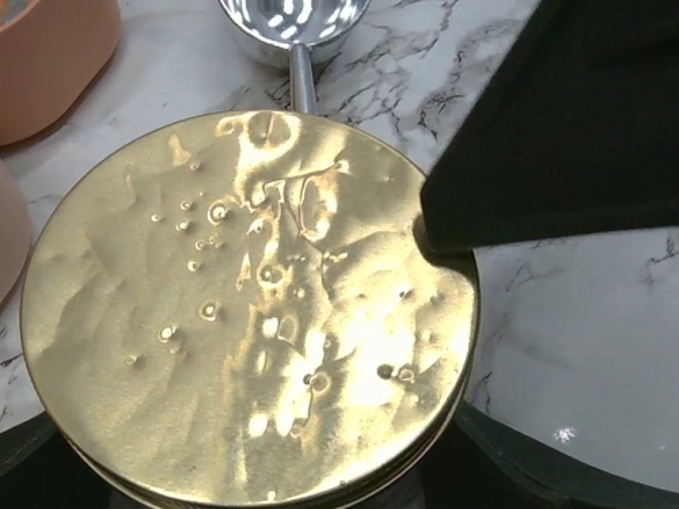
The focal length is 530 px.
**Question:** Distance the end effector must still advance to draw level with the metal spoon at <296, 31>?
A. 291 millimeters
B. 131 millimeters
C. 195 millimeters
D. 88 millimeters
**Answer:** B. 131 millimeters

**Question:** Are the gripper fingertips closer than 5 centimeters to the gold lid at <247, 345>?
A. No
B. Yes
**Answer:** A. No

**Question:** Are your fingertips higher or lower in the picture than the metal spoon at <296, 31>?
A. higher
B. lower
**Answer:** B. lower

